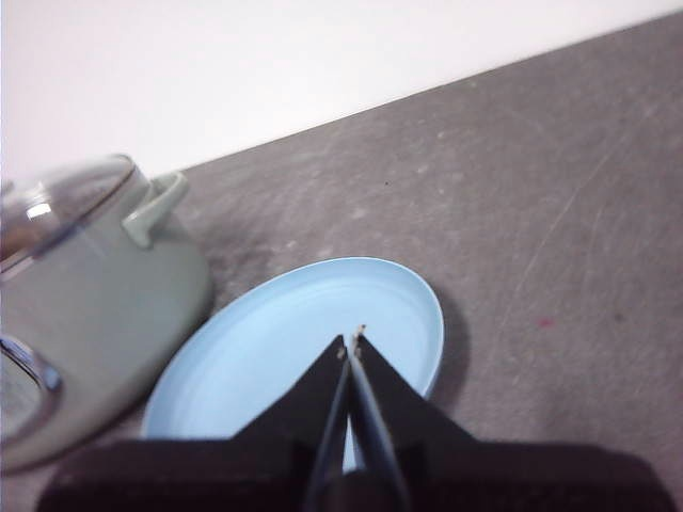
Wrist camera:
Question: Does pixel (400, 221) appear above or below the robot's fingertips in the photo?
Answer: In the photo, pixel (400, 221) is above the robot's fingertips.

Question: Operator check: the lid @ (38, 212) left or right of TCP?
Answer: Left, as far as I can tell.

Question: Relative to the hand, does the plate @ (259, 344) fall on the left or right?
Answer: The plate @ (259, 344)? left.

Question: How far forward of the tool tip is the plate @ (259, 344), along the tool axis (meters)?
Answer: About 0.193m.

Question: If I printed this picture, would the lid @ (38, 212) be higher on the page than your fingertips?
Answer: Yes.

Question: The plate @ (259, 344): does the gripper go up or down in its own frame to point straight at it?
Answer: Move the gripper down.

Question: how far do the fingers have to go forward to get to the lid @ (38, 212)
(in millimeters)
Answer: Roughly 316mm ahead of the tips.

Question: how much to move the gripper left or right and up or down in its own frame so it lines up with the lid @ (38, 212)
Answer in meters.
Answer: The gripper should go 0.286m to the left and 0.053m down.

